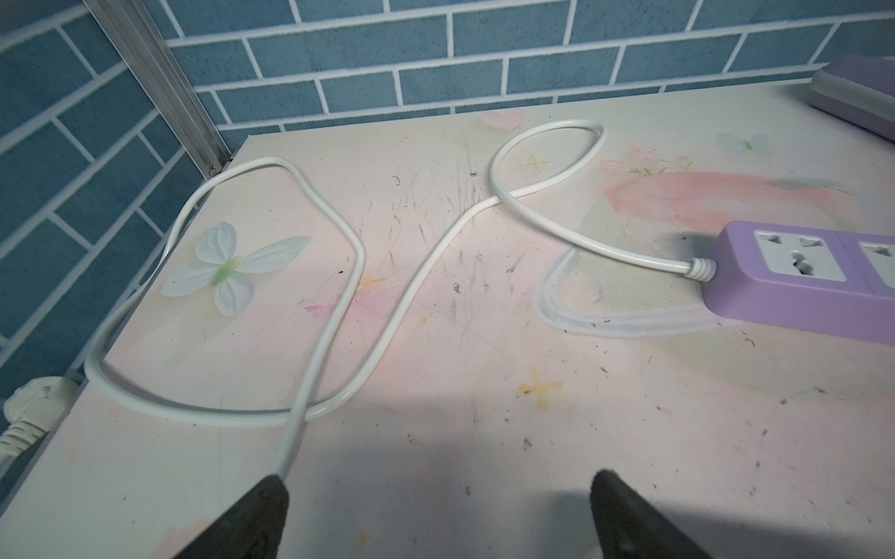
**Question:** what in-plane offset gets the end effector aligned with the purple power strip in the wrist cam view
(in cm) Return JSON. Positive means right and up.
**Answer:** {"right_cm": 19.3, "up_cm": 1.2}

**Question:** How far in front of the end effector tip, along its axis, is the purple power strip in cm? Return JSON.
**Answer:** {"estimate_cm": 8.7}

